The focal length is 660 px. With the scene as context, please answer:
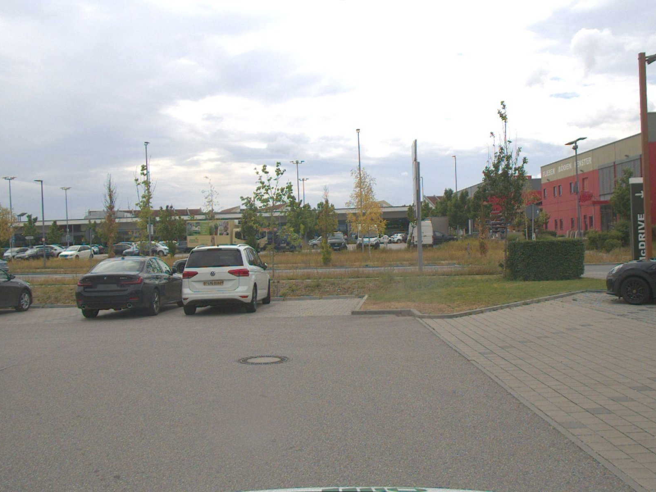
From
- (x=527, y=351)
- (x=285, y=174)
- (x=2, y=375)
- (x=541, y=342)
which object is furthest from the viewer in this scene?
(x=285, y=174)

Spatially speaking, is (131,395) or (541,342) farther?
(541,342)

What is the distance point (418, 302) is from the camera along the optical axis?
1630 centimetres

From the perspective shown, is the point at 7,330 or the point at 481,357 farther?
the point at 7,330

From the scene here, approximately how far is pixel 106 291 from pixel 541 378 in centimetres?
1140

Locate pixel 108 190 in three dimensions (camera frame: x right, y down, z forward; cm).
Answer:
(-1137, -274, 3441)

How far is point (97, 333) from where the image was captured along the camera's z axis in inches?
510

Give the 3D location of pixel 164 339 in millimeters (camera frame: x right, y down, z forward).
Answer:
(-2817, 1535, 11444)

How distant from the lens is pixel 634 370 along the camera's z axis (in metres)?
7.66

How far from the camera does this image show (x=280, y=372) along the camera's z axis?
806 cm

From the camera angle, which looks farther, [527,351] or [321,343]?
[321,343]

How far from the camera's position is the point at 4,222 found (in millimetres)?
59238

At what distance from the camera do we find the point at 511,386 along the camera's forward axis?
716 cm

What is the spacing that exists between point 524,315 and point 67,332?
30.1 ft

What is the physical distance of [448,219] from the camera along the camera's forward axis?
78.7 m

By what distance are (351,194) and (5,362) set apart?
45045 mm

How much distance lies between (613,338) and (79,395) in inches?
303

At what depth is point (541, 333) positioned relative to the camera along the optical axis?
35.4 ft

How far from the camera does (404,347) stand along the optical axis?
9.92 m

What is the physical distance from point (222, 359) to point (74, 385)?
214cm

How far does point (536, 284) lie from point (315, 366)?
13912mm

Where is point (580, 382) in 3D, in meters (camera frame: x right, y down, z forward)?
(2.74, 1.41, 7.14)

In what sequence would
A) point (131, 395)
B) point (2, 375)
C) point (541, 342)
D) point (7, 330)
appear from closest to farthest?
point (131, 395), point (2, 375), point (541, 342), point (7, 330)
